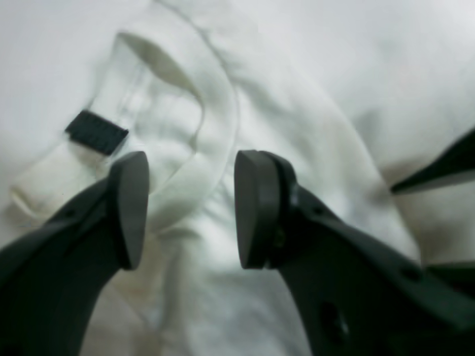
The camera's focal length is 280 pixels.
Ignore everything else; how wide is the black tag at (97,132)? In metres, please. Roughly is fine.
0.03m
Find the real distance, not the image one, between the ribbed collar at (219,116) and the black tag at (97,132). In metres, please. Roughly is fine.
0.09m
